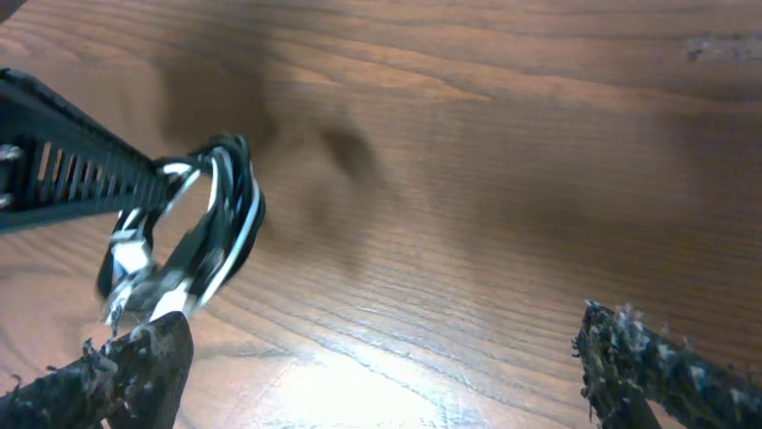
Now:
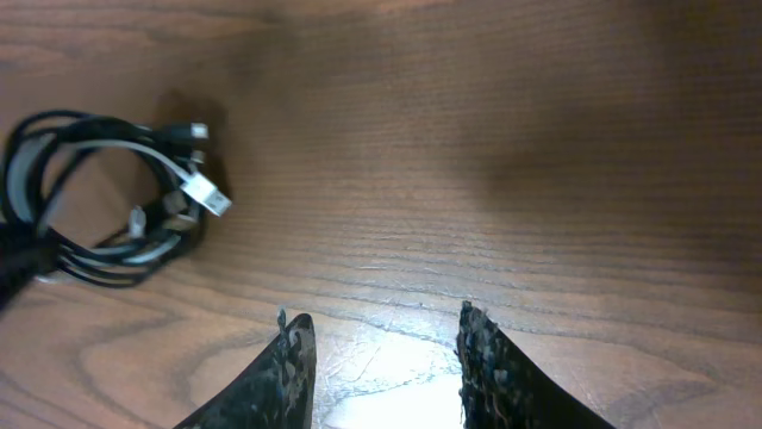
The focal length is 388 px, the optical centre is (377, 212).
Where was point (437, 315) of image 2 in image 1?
[420, 367]
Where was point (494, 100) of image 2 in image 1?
[508, 191]
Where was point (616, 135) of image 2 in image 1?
[605, 244]
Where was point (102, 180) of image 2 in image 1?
hidden
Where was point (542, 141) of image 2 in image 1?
[542, 235]
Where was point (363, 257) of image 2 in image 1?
[366, 300]
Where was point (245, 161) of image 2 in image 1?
[281, 191]
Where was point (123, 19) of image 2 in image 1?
[205, 46]
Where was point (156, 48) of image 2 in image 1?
[228, 76]
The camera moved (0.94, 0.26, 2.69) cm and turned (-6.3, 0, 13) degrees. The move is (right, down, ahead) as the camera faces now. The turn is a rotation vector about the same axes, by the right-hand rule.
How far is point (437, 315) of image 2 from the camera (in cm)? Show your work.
Same point in image 1: (420, 367)
Lens distortion: small
Corrected for the turn = (420, 367) rotated by (6.3, 0, -13) degrees = (446, 307)
Disparity in x = 446 - 437 = 9 px, too small to triangulate
Depth: about 19.5 cm
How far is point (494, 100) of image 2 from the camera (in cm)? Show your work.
Same point in image 1: (508, 191)
Lens distortion: small
Corrected for the turn = (508, 191) rotated by (6.3, 0, -13) degrees = (497, 119)
Disparity in y = 119 - 100 = 19 px
Pixels from centre = 119 - 212 = -93 px
Depth = (focal length * move down - pixels from centre * move ahead) / disparity = (388 * 0.26 - (-93) * 2.69) / 19 = (100.88 - (-250.17)) / 19 = 351.05 / 19 = 18.5 cm
